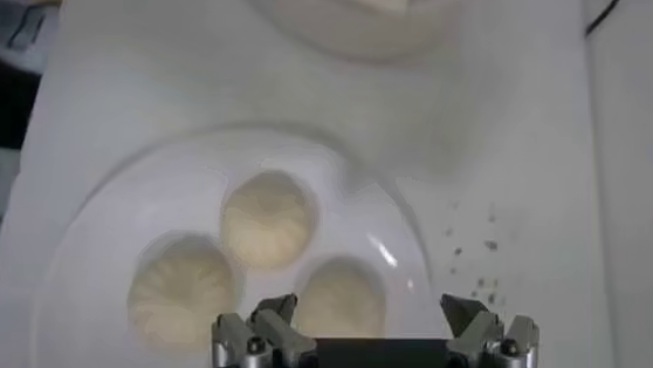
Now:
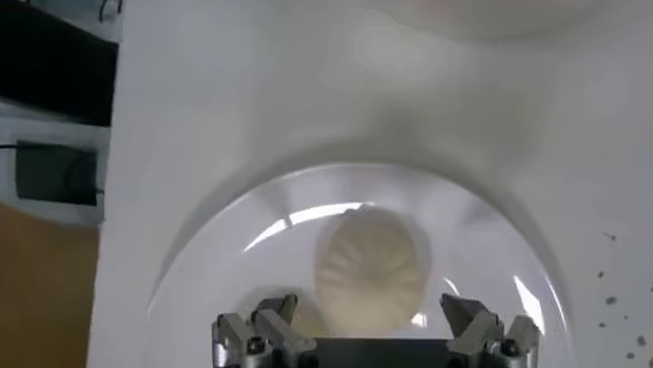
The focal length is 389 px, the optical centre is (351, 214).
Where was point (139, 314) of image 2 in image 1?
[43, 263]
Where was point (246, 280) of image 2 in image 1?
[157, 232]
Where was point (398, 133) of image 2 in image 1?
[297, 128]
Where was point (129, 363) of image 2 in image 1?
[23, 311]
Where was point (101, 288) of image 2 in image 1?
[4, 238]
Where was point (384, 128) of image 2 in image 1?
[286, 123]
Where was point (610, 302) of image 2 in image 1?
[457, 267]
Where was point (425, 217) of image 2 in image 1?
[315, 188]
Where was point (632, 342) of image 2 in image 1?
[475, 298]
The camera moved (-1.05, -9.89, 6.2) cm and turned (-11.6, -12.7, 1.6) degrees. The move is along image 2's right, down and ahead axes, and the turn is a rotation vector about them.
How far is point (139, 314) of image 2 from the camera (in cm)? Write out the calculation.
In image 1: (43, 263)
Lens distortion: small
Without the rotation = (43, 263) rotated by (11.6, 12.7, -1.6) degrees = (166, 189)
Shift in y = 189 − 314 = -125 px
Pixels from centre = 189 − 214 = -25 px
Depth = (focal length × move down − pixels from centre × move ahead) ÷ shift = (389 × (-9.89) − (-25) × 6.2) ÷ (-125) = (-3847.21 − (-155)) ÷ (-125) = -3692.21 ÷ (-125) = 29.5 cm
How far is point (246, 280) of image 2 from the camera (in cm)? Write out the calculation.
In image 1: (157, 232)
Lens distortion: small
Without the rotation = (157, 232) rotated by (11.6, 12.7, -1.6) degrees = (254, 158)
Shift in y = 158 − 280 = -122 px
Pixels from centre = 158 − 214 = -56 px
Depth = (focal length × move down − pixels from centre × move ahead) ÷ shift = (389 × (-9.89) − (-56) × 6.2) ÷ (-122) = (-3847.21 − (-347.2)) ÷ (-122) = -3500.01 ÷ (-122) = 28.7 cm
